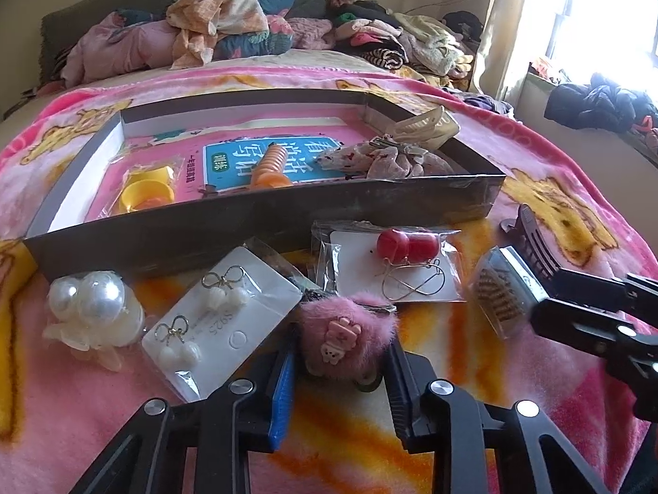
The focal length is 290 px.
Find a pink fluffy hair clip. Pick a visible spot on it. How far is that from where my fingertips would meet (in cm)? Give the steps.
Where the fingertips would meet: pixel (338, 338), depth ≈ 13.1 cm
Pink fluffy hair clip: pixel (344, 337), depth ≈ 9.6 cm
Forward = object depth - fingertip depth = 9.6 - 13.1 = -3.5 cm
Right of the fingertips ≈ 0.2 cm
Down from the fingertips ≈ -0.9 cm
Distance = √(forward² + right² + down²) = √((-3.5)² + 0.2² + (-0.9)²) = 3.6 cm
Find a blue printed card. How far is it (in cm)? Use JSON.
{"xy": [228, 162], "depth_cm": 20.4}
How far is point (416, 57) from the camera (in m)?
1.356
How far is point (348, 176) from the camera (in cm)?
21.5
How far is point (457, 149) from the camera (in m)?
0.226
